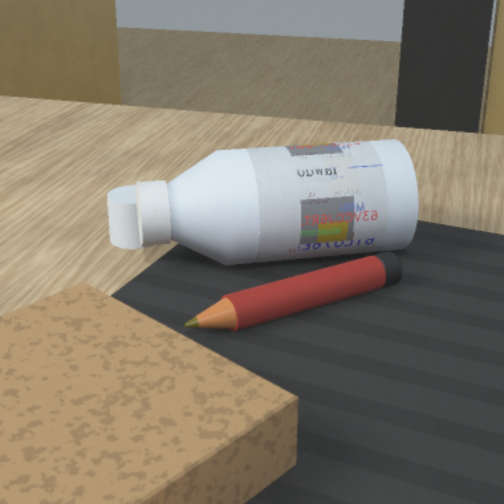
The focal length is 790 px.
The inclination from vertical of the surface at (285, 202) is 23 degrees.
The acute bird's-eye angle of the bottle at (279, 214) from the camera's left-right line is 12 degrees.
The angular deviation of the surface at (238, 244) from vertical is 17 degrees.
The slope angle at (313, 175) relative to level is 43 degrees.
